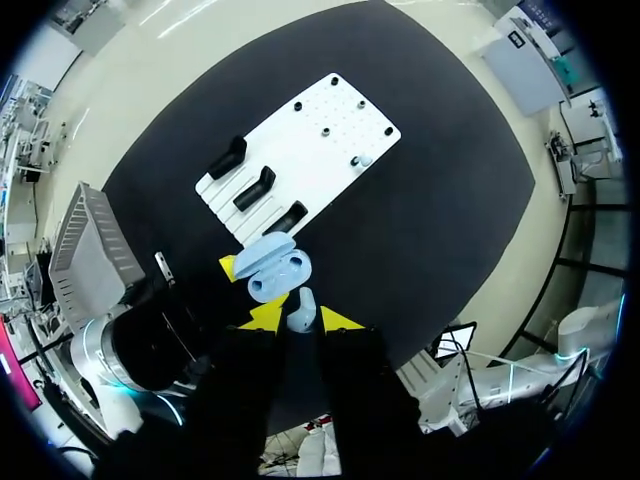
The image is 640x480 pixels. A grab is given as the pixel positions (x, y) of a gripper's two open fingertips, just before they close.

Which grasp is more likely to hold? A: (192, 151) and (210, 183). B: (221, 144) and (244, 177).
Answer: B

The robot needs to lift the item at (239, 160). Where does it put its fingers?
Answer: [[221, 152], [242, 172]]

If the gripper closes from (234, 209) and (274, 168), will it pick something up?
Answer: Yes

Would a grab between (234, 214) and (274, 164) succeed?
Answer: Yes

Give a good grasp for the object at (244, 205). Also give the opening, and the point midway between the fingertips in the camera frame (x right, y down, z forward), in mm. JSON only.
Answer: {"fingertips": [[247, 181], [267, 202]], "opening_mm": 42, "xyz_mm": [-70, -58, 280]}

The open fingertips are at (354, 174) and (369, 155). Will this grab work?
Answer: Yes

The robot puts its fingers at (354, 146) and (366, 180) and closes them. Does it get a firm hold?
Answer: Yes

